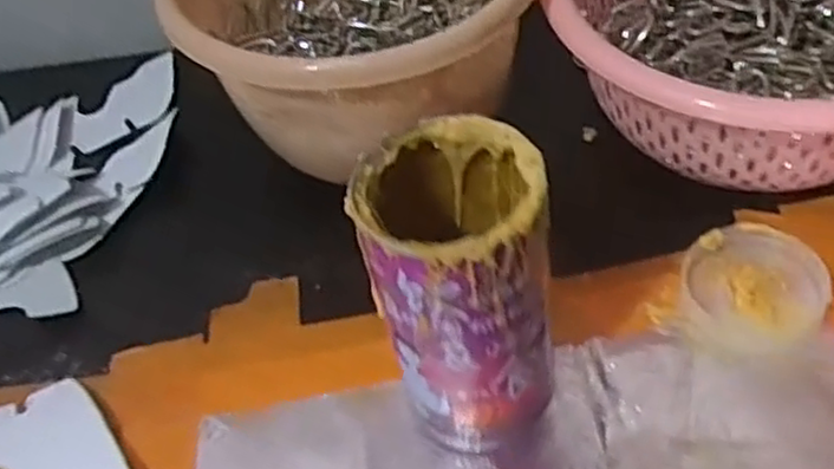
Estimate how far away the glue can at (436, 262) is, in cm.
31.7
